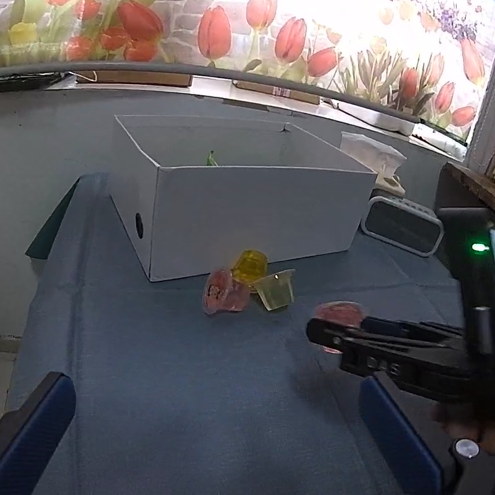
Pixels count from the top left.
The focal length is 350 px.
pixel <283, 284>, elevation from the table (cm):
2.7
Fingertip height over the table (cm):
11.7
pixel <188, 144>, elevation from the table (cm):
7.7
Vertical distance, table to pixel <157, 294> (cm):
0.0
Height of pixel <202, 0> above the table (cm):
31.0
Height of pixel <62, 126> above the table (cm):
5.3
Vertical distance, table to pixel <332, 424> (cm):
0.0
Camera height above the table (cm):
22.3
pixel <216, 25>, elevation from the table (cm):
26.7
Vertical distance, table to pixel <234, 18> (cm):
28.7
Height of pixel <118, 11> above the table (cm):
27.6
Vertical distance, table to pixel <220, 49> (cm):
22.2
